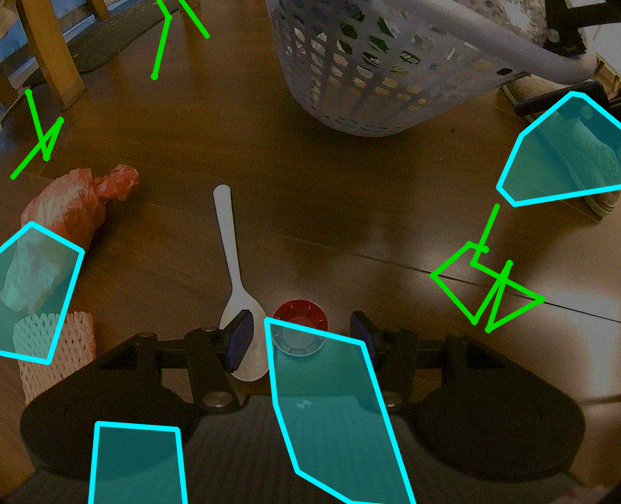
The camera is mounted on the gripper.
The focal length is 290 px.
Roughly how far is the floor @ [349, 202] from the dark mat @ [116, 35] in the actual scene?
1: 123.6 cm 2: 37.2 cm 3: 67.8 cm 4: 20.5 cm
3
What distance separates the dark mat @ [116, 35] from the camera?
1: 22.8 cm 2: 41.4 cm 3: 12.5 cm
2
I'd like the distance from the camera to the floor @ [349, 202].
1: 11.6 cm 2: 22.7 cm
2
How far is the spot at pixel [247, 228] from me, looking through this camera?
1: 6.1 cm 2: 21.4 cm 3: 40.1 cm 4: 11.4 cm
2
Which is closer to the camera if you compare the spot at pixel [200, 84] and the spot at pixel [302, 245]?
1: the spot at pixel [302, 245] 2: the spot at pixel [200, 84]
1
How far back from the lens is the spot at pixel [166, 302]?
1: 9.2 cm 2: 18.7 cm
2
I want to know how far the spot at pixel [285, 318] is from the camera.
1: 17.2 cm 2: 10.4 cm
1
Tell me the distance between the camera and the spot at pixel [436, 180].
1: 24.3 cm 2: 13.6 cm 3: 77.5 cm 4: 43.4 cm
1
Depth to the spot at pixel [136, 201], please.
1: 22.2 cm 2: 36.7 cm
1
